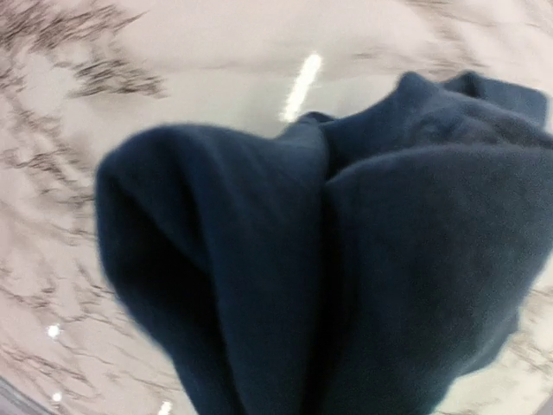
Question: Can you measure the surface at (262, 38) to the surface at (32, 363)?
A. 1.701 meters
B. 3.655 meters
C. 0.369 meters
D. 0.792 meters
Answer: C. 0.369 meters

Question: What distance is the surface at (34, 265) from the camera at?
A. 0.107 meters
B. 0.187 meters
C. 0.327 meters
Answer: B. 0.187 meters

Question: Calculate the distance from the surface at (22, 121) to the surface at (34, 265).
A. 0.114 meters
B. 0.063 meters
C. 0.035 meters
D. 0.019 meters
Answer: A. 0.114 meters

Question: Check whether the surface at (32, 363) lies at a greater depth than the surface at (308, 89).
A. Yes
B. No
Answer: A. Yes

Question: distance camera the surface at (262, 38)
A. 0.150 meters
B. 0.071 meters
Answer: A. 0.150 meters

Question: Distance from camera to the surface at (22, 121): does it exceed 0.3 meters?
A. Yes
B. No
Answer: B. No

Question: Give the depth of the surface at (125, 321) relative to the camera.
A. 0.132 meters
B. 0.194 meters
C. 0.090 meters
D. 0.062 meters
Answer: B. 0.194 meters

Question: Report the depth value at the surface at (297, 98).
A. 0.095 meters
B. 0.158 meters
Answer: B. 0.158 meters

